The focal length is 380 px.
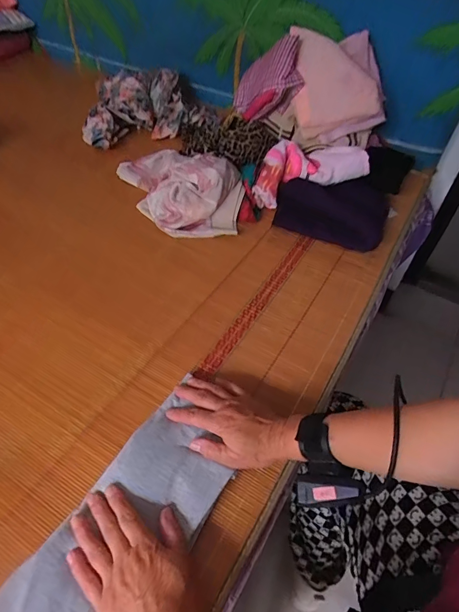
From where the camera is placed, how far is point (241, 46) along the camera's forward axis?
92.8cm

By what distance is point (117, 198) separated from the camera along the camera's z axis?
0.84m

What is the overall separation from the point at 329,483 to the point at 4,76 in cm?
151.6

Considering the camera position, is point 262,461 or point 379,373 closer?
point 262,461

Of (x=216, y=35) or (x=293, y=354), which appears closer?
(x=293, y=354)

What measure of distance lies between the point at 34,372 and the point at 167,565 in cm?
33.5

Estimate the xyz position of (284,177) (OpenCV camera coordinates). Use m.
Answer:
(0.119, -0.279, 0.829)

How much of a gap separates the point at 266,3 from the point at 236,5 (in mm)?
72

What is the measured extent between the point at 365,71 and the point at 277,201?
0.31 meters

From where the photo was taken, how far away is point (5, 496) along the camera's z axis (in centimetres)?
45.0

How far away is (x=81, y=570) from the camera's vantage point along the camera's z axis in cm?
38.6

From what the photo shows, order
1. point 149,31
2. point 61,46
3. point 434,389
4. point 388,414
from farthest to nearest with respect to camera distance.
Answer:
point 434,389
point 61,46
point 149,31
point 388,414

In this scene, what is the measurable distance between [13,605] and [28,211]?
68.7 cm

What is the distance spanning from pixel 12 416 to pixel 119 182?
0.56 m

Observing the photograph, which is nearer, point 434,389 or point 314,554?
point 314,554

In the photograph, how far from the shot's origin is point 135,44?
3.737 ft

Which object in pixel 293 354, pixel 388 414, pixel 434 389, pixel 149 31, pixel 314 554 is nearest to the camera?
pixel 388 414

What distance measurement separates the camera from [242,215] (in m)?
0.79

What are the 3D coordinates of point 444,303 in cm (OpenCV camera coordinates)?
(84.0, -0.9, 149.7)

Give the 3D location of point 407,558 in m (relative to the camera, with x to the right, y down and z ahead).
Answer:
(0.198, 0.281, 0.427)

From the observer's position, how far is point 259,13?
881 mm

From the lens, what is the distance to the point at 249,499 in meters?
0.45

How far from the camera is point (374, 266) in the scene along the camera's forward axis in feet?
2.46
